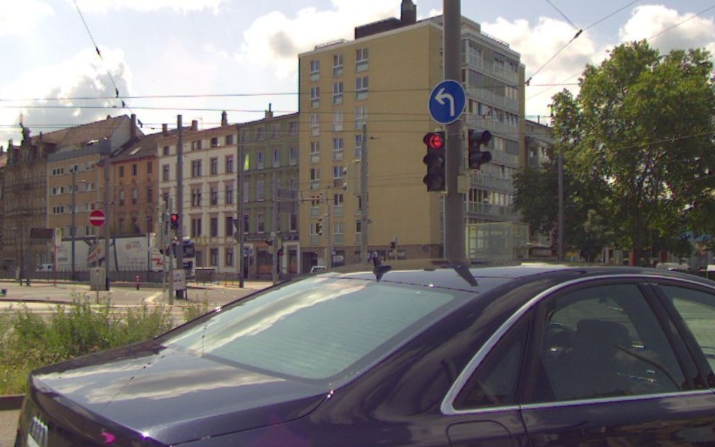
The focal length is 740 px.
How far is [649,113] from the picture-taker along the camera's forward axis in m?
61.3

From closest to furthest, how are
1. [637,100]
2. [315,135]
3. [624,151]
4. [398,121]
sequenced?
1. [637,100]
2. [624,151]
3. [398,121]
4. [315,135]

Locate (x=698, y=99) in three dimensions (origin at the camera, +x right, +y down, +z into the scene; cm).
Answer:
(2830, -991, 6763)

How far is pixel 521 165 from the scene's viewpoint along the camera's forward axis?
69.2 metres

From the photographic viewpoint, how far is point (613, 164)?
74021 mm

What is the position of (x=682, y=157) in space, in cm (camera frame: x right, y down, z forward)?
(2536, -493, 6303)

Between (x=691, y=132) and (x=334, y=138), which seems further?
(x=334, y=138)

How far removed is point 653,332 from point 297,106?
7667cm

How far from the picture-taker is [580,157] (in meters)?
66.8

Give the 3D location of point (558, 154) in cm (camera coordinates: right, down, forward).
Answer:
(1764, -579, 6965)

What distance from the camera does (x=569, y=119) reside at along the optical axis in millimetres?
71532

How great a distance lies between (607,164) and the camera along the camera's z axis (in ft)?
218

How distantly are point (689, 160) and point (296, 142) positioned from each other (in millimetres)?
35882

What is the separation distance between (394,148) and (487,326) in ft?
227

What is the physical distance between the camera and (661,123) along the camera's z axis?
61.0 meters

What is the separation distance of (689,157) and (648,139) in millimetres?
5312

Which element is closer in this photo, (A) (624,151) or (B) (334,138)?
(A) (624,151)

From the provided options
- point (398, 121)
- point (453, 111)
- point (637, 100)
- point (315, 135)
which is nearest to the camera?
point (453, 111)

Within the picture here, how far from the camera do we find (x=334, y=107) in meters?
75.7

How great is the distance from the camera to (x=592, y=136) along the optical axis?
2712 inches

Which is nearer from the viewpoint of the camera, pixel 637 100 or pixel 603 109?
pixel 637 100

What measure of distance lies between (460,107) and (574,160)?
5761 centimetres

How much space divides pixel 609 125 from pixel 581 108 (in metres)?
3.05
